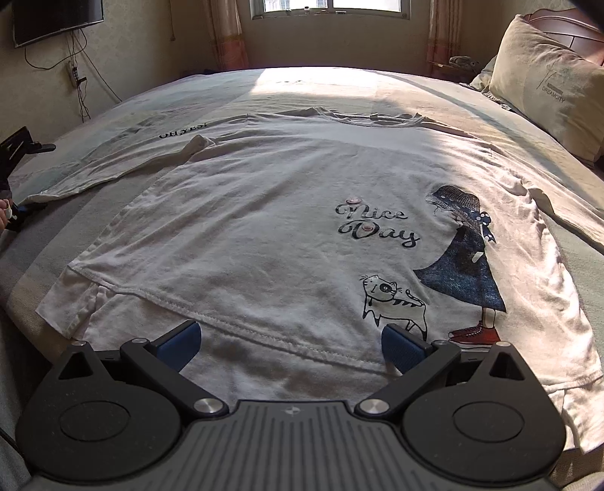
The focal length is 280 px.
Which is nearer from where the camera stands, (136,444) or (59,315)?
(136,444)

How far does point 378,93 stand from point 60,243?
2.468 feet

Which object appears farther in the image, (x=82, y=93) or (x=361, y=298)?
(x=82, y=93)

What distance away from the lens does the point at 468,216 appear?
0.765 feet

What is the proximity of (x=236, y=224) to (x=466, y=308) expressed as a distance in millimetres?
193

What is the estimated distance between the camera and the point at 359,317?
0.164m

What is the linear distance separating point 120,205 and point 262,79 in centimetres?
84.8

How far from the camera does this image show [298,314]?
17.1 centimetres

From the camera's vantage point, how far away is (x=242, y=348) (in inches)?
6.16

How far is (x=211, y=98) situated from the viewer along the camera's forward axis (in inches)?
26.91

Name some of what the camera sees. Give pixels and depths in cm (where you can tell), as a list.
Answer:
- wall-mounted television (56, 16)
- wooden headboard (558, 19)
- bed (113, 113): 83.7 cm
- beige pillow (547, 87)
- window (332, 5)

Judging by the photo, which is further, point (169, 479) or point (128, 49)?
point (128, 49)

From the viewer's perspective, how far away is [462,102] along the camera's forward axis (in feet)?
2.073

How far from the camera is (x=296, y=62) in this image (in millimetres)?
2081

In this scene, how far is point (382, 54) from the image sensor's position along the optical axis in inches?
72.38

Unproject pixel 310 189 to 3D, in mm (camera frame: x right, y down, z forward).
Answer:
(19, -69, 274)

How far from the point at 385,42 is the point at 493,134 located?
210.5 cm

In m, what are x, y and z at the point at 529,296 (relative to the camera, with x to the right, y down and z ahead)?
(0.187, 0.029, 0.161)
